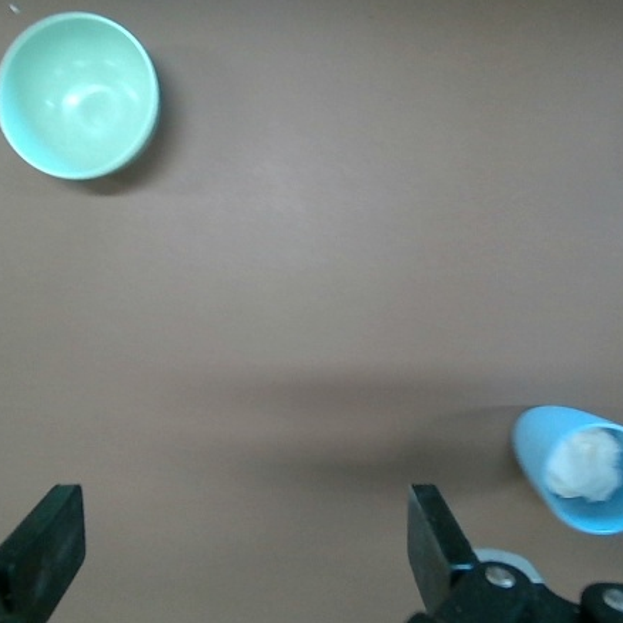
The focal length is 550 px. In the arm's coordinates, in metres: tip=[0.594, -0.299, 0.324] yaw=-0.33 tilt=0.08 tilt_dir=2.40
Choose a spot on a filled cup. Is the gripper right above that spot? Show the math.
Filled cup: pixel (590, 465)
Spot straight below the gripper: (299, 336)
Error right in the image ≈ 0.229 m
Error up in the image ≈ -0.096 m
Image right, in the arm's axes = (cos(yaw), sin(yaw)) = (cos(-0.33), sin(-0.33)) = (0.946, -0.324)
Image up, in the arm's axes = (-sin(yaw), cos(yaw)) = (0.324, 0.946)
Move = error right × image right + error up × image up = 0.229 × (0.946, -0.324) + (-0.096) × (0.324, 0.946) = (0.186, -0.165) m
New position = tip + move = (0.594, -0.299) + (0.186, -0.165) = (0.780, -0.464) m
Length of the move = √(0.186² + (-0.165)²) = 0.249 m
Lined up (within 0.02 m)? 0.249 ≥ 0.02, so no
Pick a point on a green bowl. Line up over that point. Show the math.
Green bowl: pixel (78, 97)
Spot straight below the gripper: (299, 336)
Error right in the image ≈ -0.193 m
Error up in the image ≈ 0.217 m
Image right, in the arm's axes = (cos(yaw), sin(yaw)) = (cos(-0.33), sin(-0.33)) = (0.946, -0.324)
Image up, in the arm's axes = (-sin(yaw), cos(yaw)) = (0.324, 0.946)
Move = error right × image right + error up × image up = -0.193 × (0.946, -0.324) + 0.217 × (0.324, 0.946) = (-0.112, 0.268) m
New position = tip + move = (0.594, -0.299) + (-0.112, 0.268) = (0.482, -0.031) m
Length of the move = √((-0.112)² + 0.268²) = 0.290 m
Lined up before moving (within 0.02 m)? 0.290 ≥ 0.02, so no
